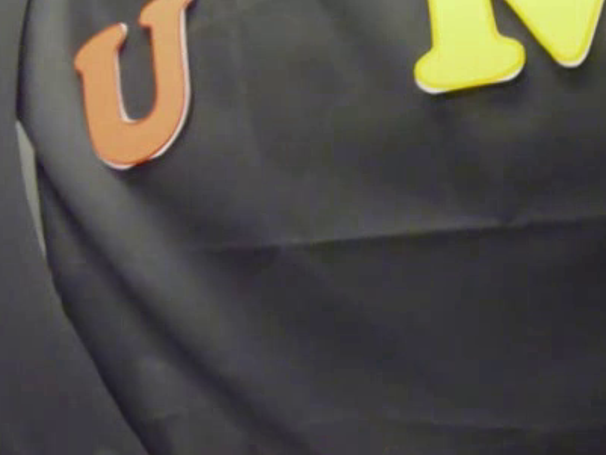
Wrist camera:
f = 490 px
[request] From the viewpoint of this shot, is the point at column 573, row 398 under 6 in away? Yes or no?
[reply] No.
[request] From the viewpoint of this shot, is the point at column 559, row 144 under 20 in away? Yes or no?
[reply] Yes.
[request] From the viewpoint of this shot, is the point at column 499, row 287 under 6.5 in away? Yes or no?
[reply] No.
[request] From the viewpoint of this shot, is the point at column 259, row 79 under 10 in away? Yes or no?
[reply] No.
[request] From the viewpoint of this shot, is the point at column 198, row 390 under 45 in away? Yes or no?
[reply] Yes.
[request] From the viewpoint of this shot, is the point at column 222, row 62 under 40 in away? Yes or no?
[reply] Yes.
